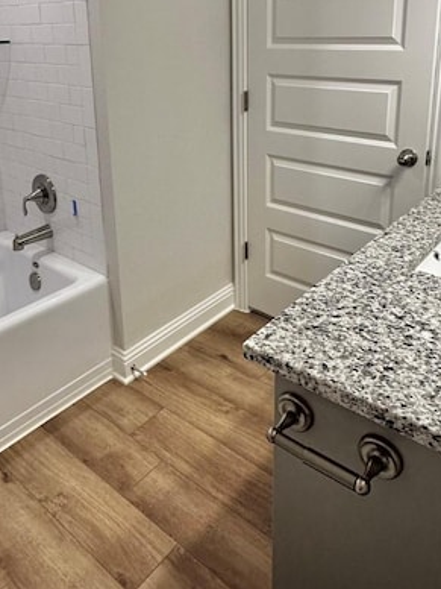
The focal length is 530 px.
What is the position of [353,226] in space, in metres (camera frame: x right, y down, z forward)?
(0.54, -0.30, 2.17)

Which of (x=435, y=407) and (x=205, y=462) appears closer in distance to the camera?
(x=435, y=407)

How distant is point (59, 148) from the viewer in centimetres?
204

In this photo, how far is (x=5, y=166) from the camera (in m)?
2.37

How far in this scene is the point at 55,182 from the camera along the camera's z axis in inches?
84.4

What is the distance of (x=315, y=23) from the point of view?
1.88 meters

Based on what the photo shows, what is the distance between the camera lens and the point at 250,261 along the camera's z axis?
8.56 feet

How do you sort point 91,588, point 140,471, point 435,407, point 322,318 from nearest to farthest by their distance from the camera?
1. point 435,407
2. point 322,318
3. point 91,588
4. point 140,471

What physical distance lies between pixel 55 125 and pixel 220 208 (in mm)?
840

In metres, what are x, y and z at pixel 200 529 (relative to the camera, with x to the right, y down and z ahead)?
(-0.06, 0.63, 1.75)

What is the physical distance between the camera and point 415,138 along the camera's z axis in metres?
1.85

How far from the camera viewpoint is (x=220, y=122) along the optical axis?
2.26m

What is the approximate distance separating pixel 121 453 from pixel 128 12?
1519 millimetres

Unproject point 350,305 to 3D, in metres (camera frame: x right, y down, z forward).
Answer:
(0.25, 0.01, 1.06)

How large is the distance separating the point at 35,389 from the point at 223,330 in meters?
0.90

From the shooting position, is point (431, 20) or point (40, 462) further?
point (40, 462)

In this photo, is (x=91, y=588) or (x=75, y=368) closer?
(x=91, y=588)

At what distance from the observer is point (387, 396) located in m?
0.84

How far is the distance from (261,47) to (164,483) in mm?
1654

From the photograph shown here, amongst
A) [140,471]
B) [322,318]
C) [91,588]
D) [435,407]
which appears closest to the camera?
[435,407]

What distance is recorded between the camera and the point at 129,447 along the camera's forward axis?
201 cm

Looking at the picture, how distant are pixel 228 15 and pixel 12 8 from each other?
0.90 m

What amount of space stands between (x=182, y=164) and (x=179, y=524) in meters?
1.24
